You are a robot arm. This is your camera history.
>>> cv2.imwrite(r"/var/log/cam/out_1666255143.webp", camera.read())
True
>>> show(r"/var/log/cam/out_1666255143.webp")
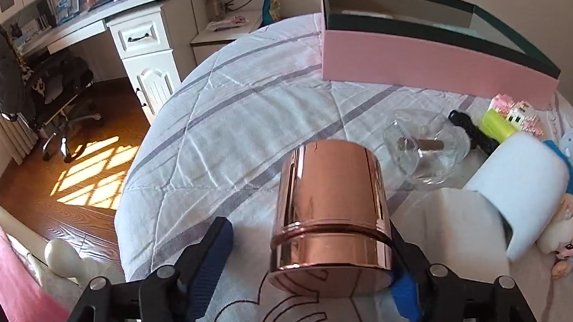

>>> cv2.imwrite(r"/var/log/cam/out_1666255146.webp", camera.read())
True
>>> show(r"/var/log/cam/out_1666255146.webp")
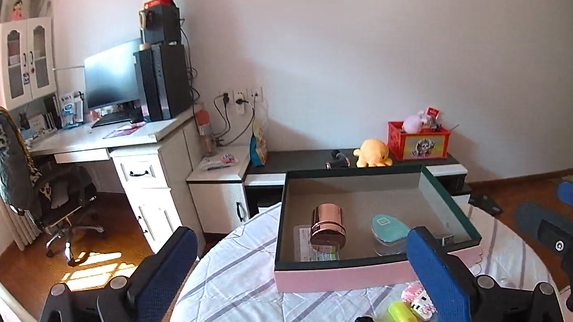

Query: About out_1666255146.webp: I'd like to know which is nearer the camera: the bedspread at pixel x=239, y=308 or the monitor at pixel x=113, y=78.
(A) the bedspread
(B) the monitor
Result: (A)
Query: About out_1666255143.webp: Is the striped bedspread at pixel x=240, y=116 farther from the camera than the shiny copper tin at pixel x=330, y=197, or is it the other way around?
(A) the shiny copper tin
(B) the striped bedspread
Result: (B)
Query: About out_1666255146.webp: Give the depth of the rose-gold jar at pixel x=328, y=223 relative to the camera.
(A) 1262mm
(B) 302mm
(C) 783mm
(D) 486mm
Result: (B)
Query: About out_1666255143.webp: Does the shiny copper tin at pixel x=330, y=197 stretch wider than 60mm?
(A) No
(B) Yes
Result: (A)
